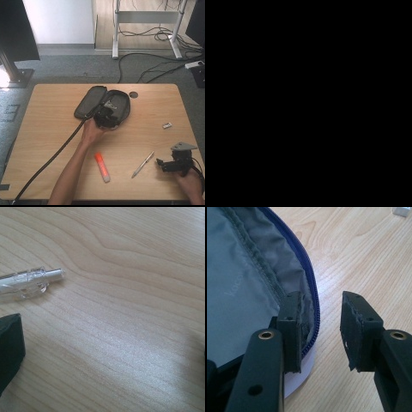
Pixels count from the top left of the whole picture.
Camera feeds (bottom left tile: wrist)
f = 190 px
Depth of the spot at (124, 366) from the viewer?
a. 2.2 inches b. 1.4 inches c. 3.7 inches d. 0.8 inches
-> c
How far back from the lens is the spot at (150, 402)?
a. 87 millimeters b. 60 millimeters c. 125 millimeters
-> a
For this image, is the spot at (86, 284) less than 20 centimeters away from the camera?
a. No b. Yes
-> b
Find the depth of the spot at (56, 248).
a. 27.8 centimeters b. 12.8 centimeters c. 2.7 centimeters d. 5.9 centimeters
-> b
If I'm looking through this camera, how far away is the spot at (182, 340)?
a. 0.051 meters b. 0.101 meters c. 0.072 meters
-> b
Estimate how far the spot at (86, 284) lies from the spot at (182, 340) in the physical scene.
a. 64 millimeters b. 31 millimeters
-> a
